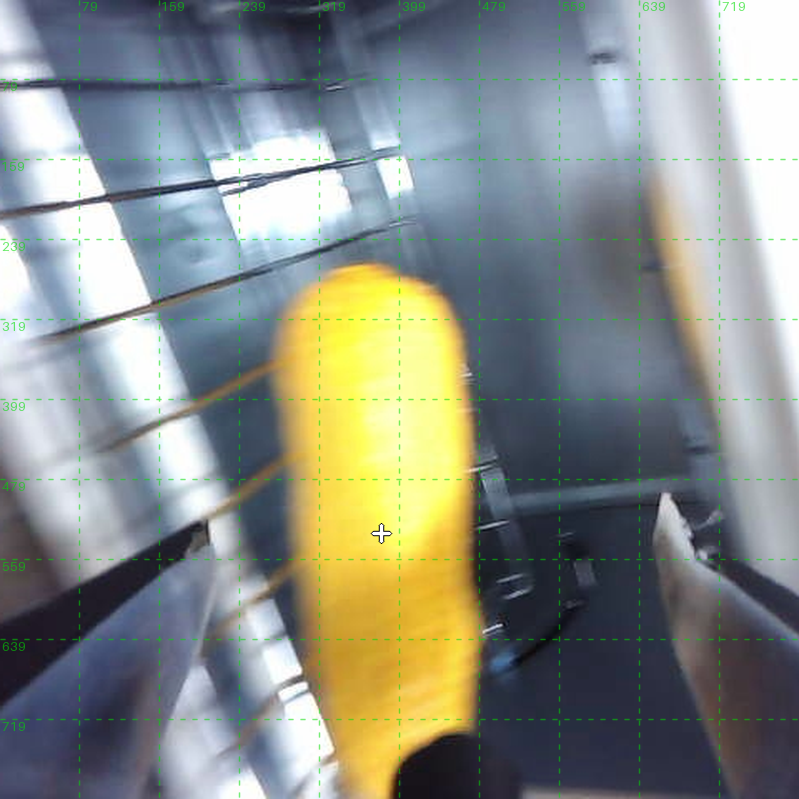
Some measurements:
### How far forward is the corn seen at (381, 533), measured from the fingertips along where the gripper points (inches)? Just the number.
1.9

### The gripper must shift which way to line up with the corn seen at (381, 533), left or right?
left

